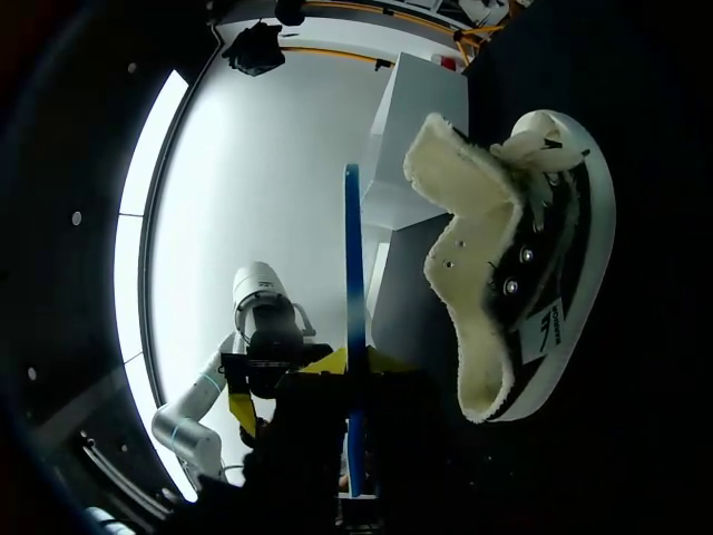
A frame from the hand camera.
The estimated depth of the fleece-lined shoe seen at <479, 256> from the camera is 6.0 inches.
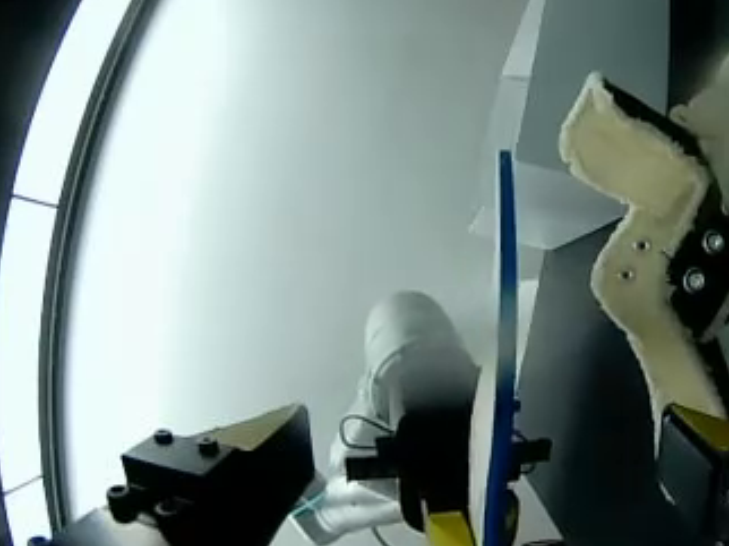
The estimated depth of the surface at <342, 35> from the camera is 67.2 inches.
